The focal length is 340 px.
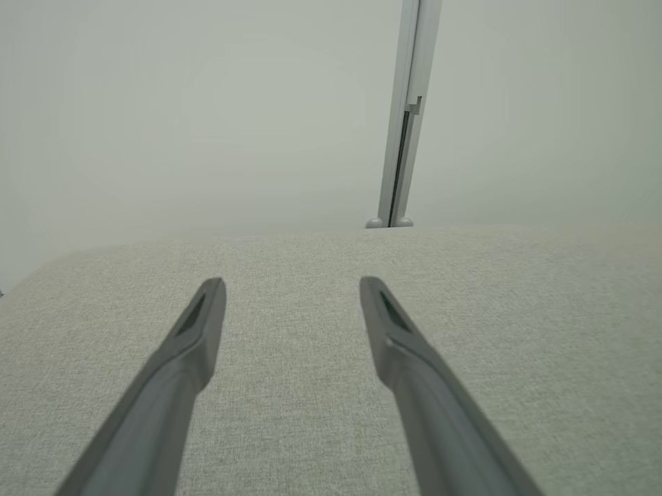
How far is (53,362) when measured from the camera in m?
0.238

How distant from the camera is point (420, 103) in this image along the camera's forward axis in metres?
0.714

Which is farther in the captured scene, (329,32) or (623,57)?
(623,57)

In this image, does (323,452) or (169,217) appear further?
(169,217)

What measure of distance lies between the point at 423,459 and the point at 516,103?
0.839 metres

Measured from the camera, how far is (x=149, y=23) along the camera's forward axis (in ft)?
1.881

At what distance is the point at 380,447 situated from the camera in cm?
19.6

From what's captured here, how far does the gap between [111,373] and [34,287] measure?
208 millimetres

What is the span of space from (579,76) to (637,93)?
156mm

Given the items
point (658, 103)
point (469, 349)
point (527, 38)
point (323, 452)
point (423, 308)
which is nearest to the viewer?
point (323, 452)

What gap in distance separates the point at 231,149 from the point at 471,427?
71.6 cm

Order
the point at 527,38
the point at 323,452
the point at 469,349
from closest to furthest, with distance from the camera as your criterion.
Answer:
the point at 323,452 < the point at 469,349 < the point at 527,38

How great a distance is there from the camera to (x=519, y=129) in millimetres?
765

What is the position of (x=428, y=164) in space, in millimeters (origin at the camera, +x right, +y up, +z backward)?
(215, 183, -774)

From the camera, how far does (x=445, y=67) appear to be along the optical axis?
0.685 m

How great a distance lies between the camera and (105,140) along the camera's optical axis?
2.113 feet

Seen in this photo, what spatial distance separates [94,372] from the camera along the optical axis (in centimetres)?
23.0

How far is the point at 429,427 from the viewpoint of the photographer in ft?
0.212

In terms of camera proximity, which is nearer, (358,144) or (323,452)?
(323,452)

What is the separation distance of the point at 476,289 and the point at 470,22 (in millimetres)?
572

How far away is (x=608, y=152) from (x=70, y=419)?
42.37 inches

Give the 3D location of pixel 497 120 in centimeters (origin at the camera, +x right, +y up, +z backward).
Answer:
(35.0, 27.0, -74.8)

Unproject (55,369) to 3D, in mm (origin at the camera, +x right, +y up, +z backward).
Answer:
(-211, -93, -232)
